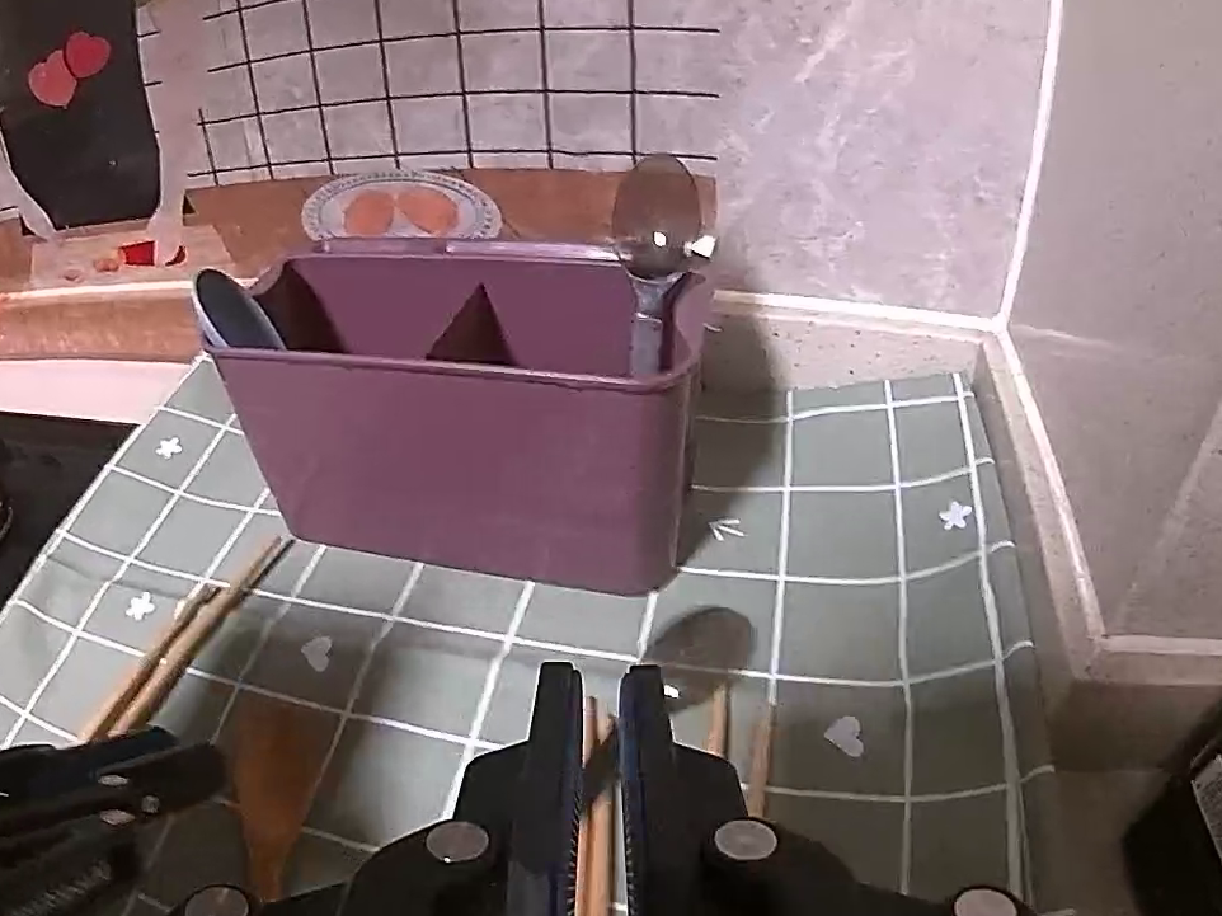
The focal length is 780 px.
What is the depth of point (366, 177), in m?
0.371
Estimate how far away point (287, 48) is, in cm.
32.8
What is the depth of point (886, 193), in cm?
32.3
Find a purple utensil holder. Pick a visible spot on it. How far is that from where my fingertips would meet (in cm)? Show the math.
Where the fingertips would meet: at (609, 699), depth ~ 12.9 cm
Purple utensil holder: at (454, 409), depth ~ 25.8 cm
Ahead = object depth - fingertip depth = 25.8 - 12.9 = 12.9 cm
Right of the fingertips ~ -5.1 cm
Down from the fingertips ~ -6.1 cm
Distance = sqrt(ahead**2 + right**2 + down**2) = sqrt(12.9**2 + (-5.1)**2 + (-6.1)**2) = 15.2 cm
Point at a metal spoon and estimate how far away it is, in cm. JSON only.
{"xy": [658, 226], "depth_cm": 27.6}
